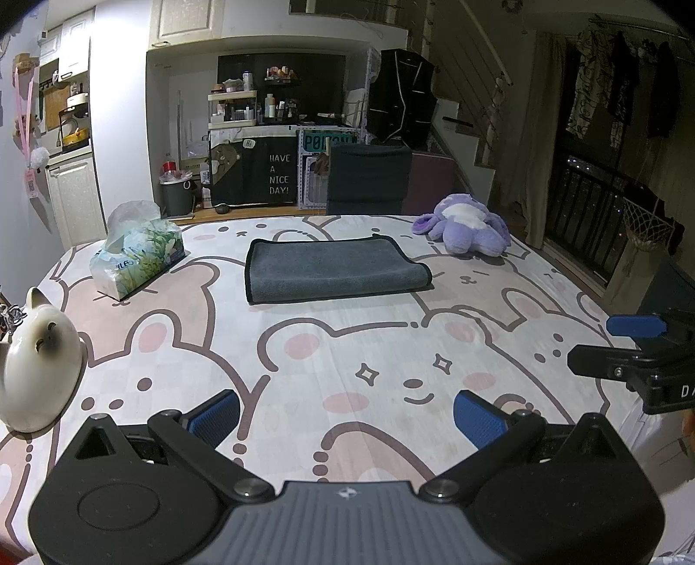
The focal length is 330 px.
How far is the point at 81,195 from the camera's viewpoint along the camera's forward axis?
1593 millimetres

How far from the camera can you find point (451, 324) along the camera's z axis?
461mm

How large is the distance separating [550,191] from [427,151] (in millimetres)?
1510

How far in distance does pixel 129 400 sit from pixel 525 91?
11.392 feet

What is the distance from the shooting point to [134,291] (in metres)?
0.465

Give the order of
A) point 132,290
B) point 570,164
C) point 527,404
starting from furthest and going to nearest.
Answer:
point 570,164 > point 132,290 > point 527,404

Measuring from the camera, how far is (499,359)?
40.9 cm

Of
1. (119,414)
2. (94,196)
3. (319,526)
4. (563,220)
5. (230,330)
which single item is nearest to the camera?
(319,526)

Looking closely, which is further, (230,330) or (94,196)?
(94,196)

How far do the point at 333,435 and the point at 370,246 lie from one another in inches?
16.17

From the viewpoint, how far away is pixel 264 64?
1.753m

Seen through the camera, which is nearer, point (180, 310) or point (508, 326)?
point (180, 310)

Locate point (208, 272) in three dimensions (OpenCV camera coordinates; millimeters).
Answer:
(-239, -78, 525)

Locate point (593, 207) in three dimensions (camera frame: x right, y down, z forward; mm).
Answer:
(2194, -982, 2133)

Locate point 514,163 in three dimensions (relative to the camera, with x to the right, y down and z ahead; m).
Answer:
(1.651, -1.516, 2.623)

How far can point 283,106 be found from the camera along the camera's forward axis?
1.767 m

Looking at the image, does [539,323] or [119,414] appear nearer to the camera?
[119,414]

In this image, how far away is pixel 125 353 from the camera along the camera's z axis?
1.168ft

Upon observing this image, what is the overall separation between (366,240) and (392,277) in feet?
0.547

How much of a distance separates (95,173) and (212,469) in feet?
8.059

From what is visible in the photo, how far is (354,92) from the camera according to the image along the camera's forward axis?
6.209ft

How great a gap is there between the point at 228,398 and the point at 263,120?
7.352 feet

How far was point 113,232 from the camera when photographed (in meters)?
0.417
